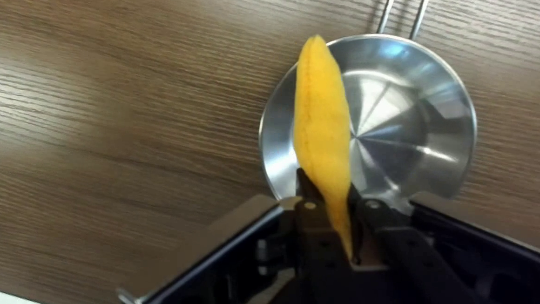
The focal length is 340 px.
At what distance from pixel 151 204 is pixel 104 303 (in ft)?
0.34

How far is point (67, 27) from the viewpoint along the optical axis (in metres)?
0.26

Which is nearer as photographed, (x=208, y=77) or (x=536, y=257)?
(x=536, y=257)

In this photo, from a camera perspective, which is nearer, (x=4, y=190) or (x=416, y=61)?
(x=416, y=61)

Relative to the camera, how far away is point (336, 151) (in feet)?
0.51

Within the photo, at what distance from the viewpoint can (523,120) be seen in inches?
9.34

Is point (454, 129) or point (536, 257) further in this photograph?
point (454, 129)

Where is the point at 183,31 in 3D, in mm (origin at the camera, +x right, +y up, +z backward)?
(-63, 87, -247)

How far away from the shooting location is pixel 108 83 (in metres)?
0.26

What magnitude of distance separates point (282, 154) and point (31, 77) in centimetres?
20.5

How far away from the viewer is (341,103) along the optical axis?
165mm

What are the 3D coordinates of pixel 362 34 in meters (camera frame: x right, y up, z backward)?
(0.064, 0.081, -0.236)

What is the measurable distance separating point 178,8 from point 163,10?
12 mm

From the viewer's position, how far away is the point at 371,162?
0.818 feet

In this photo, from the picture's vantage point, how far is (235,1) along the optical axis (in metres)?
0.24

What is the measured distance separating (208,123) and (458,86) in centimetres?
17.2

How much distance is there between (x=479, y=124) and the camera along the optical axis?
9.48 inches
